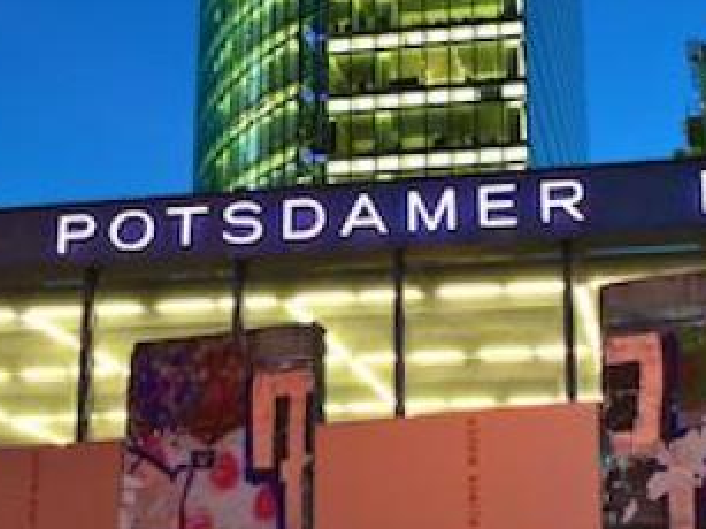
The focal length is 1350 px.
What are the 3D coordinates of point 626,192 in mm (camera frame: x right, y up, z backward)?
(2686, 702, -13638)

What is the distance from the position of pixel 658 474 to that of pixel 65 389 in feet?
35.5

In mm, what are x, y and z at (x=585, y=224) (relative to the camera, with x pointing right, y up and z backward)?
(2286, 386, -13638)

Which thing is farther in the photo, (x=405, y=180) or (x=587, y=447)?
(x=405, y=180)

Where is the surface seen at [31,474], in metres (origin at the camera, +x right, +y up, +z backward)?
(-2.43, -1.59, -9.96)

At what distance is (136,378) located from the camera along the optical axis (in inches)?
386

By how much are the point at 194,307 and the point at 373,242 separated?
8.47 ft

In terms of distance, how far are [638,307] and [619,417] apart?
26.7 inches

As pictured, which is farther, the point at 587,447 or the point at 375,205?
the point at 375,205

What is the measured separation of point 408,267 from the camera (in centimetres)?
1449

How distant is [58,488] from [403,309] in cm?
558

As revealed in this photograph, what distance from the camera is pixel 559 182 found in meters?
13.8

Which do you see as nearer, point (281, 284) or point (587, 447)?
point (587, 447)

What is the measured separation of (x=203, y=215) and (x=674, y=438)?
24.2 feet

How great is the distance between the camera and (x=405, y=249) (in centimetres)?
1405

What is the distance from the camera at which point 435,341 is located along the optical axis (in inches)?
623

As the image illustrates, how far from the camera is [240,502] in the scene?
9069mm

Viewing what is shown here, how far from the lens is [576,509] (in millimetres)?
8165

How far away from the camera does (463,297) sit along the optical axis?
15124 mm

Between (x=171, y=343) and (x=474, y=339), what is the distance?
6.78 m

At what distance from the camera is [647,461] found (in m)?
7.93
